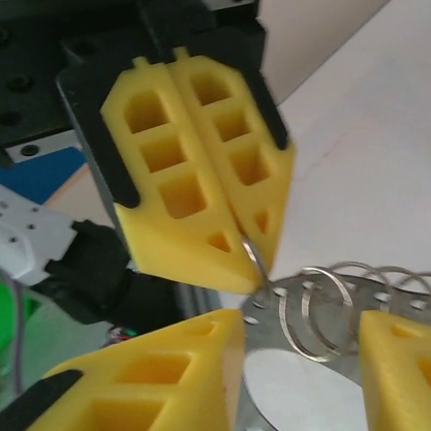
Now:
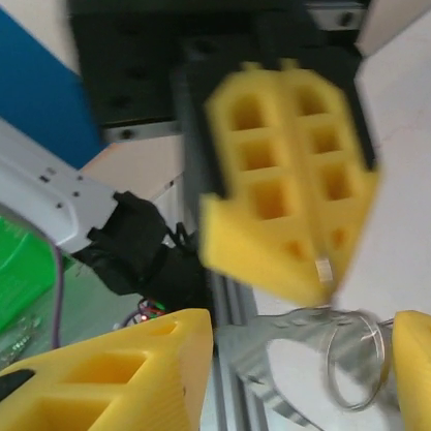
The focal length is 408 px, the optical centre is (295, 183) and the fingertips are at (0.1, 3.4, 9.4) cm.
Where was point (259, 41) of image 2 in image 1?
[149, 33]
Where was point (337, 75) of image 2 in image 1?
[233, 57]
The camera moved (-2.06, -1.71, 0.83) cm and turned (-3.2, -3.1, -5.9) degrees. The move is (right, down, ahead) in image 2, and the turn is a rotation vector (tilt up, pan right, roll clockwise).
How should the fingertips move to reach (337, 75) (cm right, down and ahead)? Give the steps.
In image 1: (233, 57)
Lens distortion: small
Corrected for the turn = (233, 57) rotated by (3.2, 3.1, 5.9) degrees = (269, 28)
Parallax in x = 269 − 337 = -68 px
Pixels from centre = 269 − 295 = -26 px
Depth = (focal length × move right − pixels from centre × move ahead) / parallax = (408 × (-2.06) − (-26) × 0.83) / (-68) = (-840.48 − (-21.58)) / (-68) = -818.9 / (-68) = 12.0 cm
Right of the camera = (x − centre x) × depth / focal length = (337 − 295) × 12.0 / 408 = 1.2 cm
Down from the camera = (y − centre y) × depth / focal length = (75 − 183) × 12.0 / 408 = -3.2 cm
Offset = (right, down, depth) − fingertips = (1.2, -3.2, 12.0) − (0.1, 3.4, 9.4) = (1.1, -6.6, 2.6) cm
Between the fingers? no
